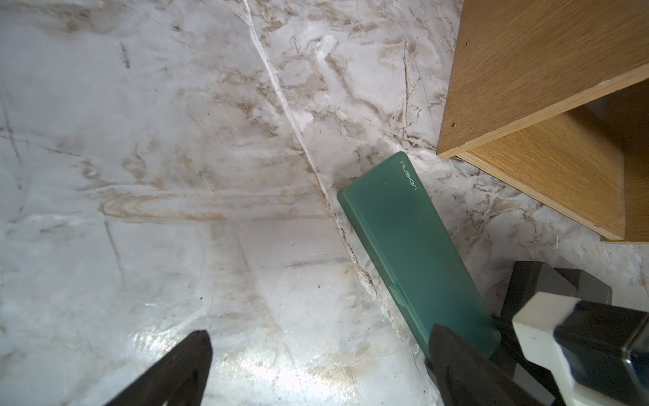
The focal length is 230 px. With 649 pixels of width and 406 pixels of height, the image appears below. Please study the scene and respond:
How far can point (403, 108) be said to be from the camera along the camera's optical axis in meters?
0.238

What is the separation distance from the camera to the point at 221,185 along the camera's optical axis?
17.6 cm

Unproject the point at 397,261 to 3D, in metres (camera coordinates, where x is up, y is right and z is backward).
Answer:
(-0.039, 0.063, -0.188)

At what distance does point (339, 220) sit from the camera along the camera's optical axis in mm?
205

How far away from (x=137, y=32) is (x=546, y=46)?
30.1cm

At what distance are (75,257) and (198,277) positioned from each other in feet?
0.240

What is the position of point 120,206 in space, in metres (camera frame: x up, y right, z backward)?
(0.003, -0.136, -0.155)

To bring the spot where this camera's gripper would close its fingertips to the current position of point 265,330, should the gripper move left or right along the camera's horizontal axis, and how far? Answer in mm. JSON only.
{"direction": "left", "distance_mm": 43}

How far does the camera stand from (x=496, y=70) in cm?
20.5

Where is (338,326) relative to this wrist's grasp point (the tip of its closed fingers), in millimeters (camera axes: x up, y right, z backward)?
(-42, 15, -100)

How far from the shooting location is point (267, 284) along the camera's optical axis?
181mm

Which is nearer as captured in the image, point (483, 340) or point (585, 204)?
point (483, 340)

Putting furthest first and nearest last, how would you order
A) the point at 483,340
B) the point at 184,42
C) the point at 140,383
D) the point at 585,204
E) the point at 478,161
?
the point at 585,204, the point at 478,161, the point at 483,340, the point at 184,42, the point at 140,383

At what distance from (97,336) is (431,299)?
0.800 ft

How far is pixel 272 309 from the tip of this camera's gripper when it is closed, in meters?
0.095

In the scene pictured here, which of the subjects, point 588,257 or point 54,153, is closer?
point 54,153

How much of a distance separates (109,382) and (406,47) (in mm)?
366

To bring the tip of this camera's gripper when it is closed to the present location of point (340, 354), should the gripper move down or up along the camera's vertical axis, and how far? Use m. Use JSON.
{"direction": "down", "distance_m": 0.063}

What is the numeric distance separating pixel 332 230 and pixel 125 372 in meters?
0.169

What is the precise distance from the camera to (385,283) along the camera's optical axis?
19.3cm

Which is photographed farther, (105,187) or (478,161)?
(478,161)

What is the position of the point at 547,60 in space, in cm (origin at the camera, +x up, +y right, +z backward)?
(10.2, 16.3, -16.4)

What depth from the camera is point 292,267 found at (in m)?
0.188

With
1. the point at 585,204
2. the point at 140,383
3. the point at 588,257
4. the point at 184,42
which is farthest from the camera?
the point at 588,257

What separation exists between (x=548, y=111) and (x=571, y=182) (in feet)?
0.656

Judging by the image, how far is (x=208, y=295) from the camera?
0.548 feet

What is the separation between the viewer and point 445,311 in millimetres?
200
